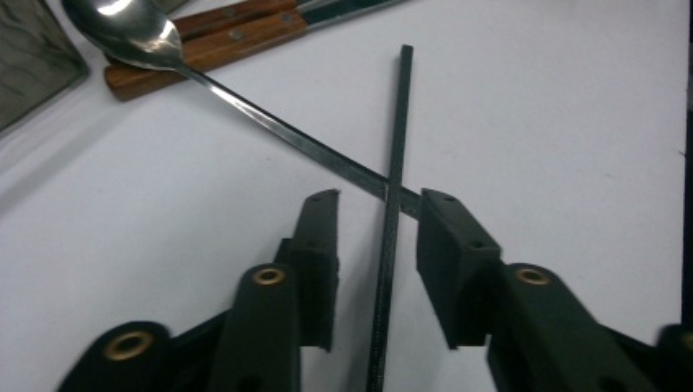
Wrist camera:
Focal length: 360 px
Say the depth of the spot at pixel x=228, y=374.

The depth is 4.8 centimeters.

Distance of the spot at pixel x=169, y=275 from camera < 20 centimeters?

Yep

Note to self: check how much farther the spot at pixel x=362, y=165 is from the camera than the spot at pixel x=188, y=283.

Approximately 2.8 centimeters.

How far away does the spot at pixel x=23, y=216 sit from the point where this was shot?

About 12.8 centimeters.

What depth would a depth sensor at the camera report for the spot at pixel x=505, y=188?

Roughly 15.1 centimeters.

How far from the spot at pixel x=23, y=216 is the spot at pixel x=362, y=165?

I'd say 12.7 centimeters.

